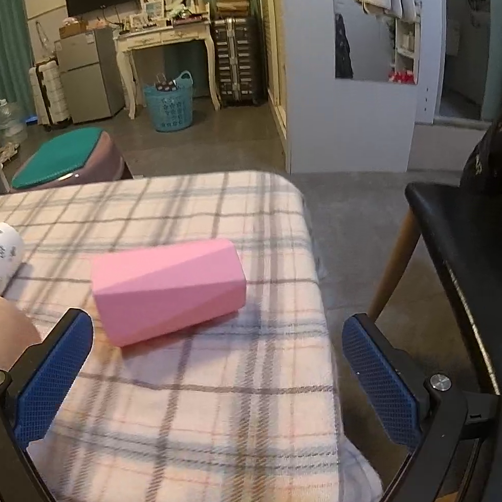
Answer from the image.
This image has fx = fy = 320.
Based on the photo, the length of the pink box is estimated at nine centimetres.
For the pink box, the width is six centimetres.
